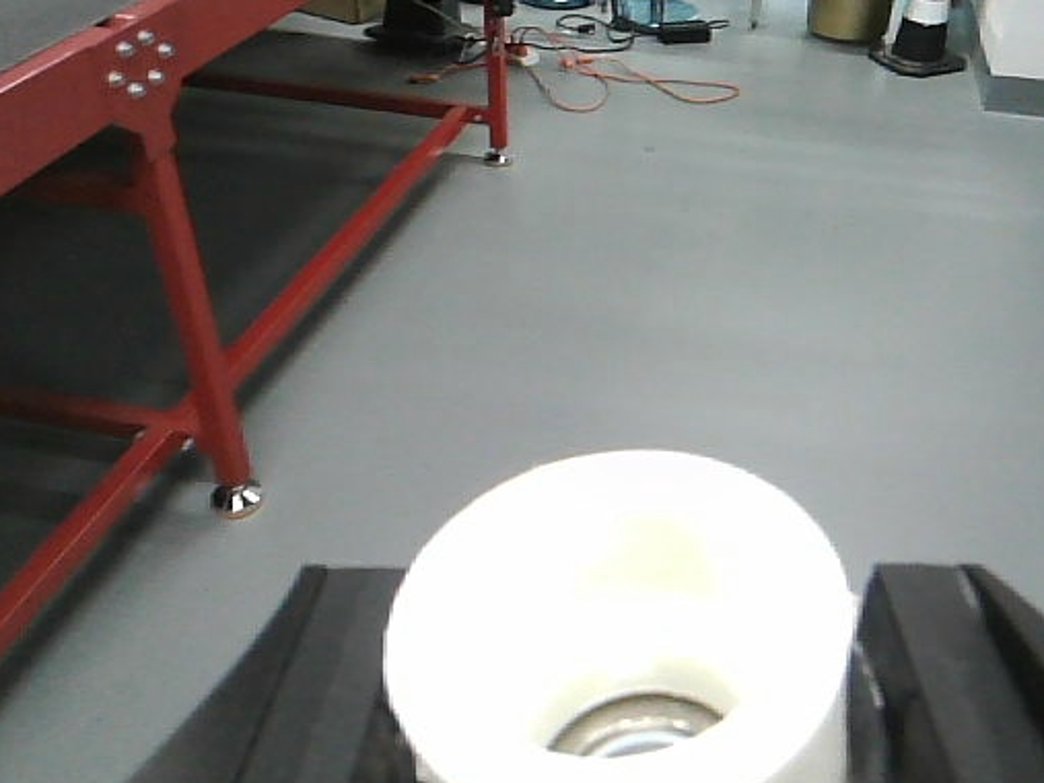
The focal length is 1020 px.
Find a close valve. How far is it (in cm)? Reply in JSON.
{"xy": [618, 662], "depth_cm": 11.8}
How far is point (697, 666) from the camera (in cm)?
11.6
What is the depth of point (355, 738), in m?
0.096
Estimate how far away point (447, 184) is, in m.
2.564
